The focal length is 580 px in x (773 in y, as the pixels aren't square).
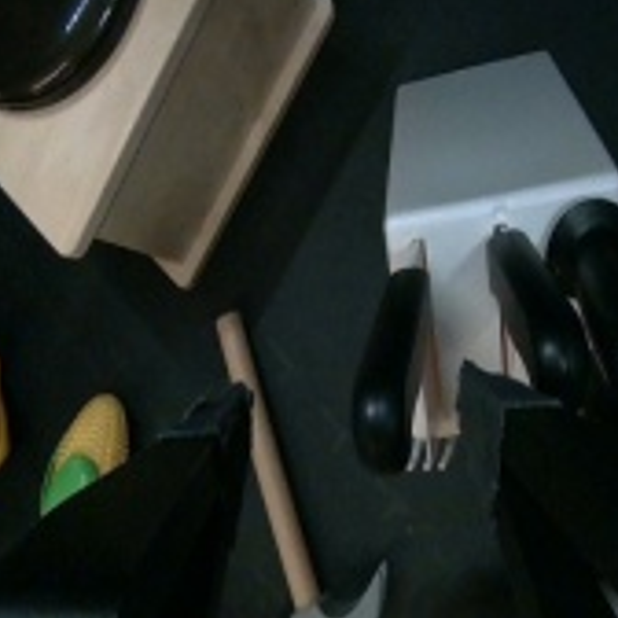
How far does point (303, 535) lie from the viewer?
0.326 metres

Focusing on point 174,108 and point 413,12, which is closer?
point 174,108

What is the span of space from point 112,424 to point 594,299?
0.275 m

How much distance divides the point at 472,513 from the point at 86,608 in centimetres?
26.3

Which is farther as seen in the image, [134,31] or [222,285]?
[222,285]

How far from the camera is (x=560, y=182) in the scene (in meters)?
0.170

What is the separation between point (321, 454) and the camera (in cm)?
32.7

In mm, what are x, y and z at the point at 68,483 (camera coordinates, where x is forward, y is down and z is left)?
(321, 73, 134)

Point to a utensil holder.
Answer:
[487,152]

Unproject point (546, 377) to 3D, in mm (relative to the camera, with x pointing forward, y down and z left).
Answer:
(128, 11, -53)

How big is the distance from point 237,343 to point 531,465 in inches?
9.44

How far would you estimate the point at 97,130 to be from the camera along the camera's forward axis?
0.813 feet

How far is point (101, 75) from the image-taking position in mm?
249

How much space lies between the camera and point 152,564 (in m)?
0.082

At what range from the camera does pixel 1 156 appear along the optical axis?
0.259m

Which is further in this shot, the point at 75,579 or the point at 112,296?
the point at 112,296

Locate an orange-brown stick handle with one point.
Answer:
(266, 491)

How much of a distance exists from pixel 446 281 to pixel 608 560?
10.9cm

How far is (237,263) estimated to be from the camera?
0.352m
